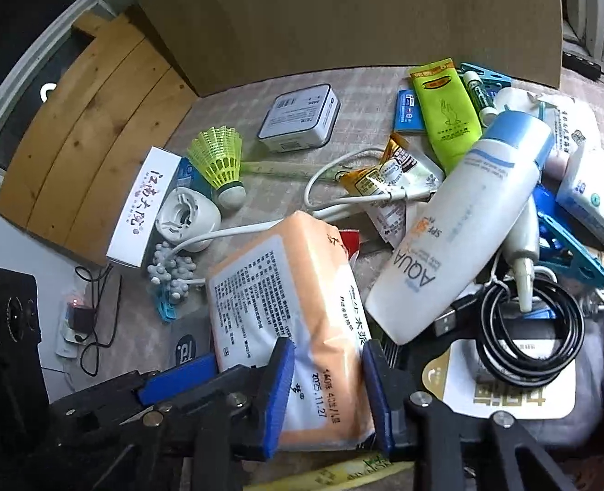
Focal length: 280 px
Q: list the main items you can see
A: orange pack, shuttlecock, white bottle with blue cap, black coiled cable, white cable, metal tin, green tube, small boxes
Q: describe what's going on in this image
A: A gripper with blue-lined jaws is positioned at a soft orange and white pack amid a cluttered pile of small household items.
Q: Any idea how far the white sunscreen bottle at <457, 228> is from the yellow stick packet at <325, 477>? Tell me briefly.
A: Roughly 16.0 centimetres in a straight line.
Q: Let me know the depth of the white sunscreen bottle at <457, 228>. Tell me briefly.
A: Depth: 11.7 centimetres.
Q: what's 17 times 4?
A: 17 times 4 is 68.
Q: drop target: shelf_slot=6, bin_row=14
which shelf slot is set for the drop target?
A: shelf slot 6
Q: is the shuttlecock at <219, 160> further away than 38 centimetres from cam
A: no
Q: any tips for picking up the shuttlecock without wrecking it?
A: grip the rounded base gently, not the skirt
